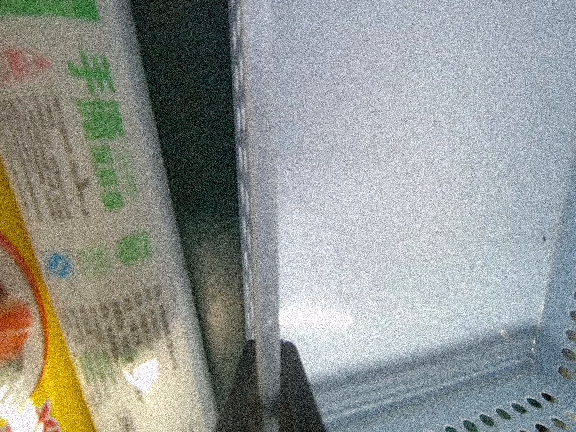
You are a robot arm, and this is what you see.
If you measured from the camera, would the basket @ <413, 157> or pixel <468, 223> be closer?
basket @ <413, 157>
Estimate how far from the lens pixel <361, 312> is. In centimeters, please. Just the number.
16.2
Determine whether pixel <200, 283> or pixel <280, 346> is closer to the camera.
pixel <280, 346>
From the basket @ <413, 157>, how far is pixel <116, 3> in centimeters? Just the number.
14.1
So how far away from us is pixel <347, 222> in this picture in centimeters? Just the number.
14.4
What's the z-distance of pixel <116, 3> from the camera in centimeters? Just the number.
8.1
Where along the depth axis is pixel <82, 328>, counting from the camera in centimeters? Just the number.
8.8
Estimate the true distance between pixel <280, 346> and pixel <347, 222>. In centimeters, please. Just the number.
7.5
